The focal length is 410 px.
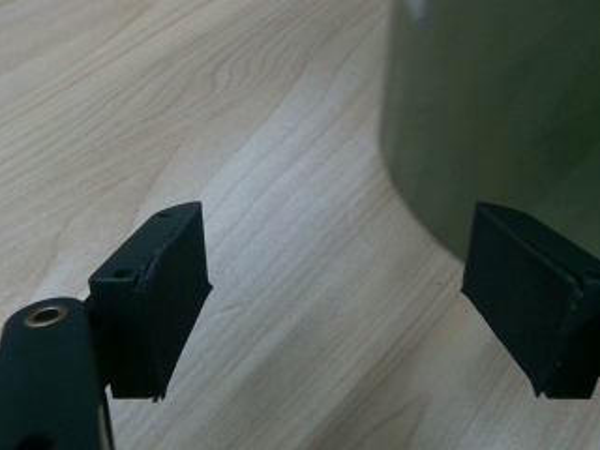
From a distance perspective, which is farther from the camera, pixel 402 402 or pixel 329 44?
pixel 329 44

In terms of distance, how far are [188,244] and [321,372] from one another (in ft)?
0.215

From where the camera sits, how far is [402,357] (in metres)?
0.130

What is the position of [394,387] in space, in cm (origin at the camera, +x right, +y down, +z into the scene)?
(2.9, 5.0, 12.5)

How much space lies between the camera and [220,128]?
0.180 meters

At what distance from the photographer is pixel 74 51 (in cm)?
20.7

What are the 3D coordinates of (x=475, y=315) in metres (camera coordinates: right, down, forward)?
(0.059, 0.031, 0.137)

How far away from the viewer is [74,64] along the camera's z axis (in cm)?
20.1

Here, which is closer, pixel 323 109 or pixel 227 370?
pixel 227 370

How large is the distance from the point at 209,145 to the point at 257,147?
0.069 feet

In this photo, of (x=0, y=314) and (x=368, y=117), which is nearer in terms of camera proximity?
(x=0, y=314)

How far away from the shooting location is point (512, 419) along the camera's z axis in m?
0.120

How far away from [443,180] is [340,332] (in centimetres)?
6.2

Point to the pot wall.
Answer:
[544,113]

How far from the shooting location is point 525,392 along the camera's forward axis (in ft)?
0.407

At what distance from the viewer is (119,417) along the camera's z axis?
0.395 ft

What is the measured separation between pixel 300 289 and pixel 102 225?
0.079m

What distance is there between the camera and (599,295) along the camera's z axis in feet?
0.213
